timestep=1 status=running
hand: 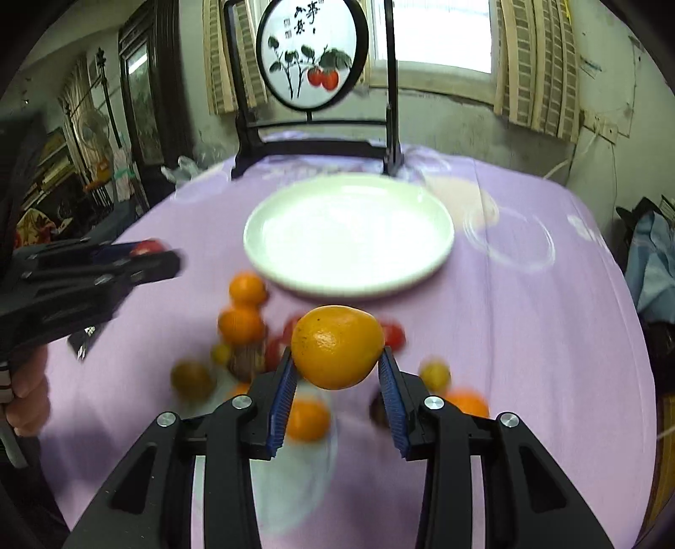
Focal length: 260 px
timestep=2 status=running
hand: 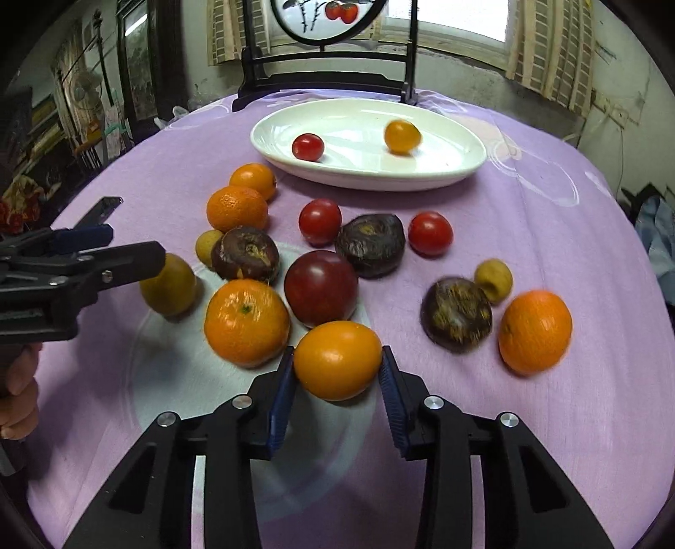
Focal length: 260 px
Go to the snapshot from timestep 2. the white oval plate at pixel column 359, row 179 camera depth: 17.4 cm
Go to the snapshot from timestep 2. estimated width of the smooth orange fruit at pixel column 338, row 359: 3.7 cm
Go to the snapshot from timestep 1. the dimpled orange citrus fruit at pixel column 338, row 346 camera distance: 10.0 cm
